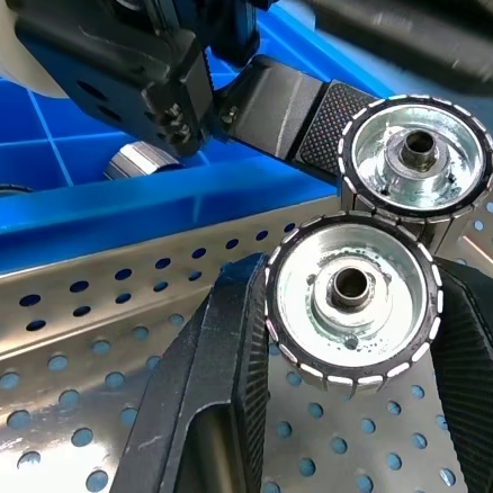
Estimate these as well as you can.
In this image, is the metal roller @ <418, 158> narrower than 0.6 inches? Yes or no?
no
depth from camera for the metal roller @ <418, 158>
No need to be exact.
4 inches
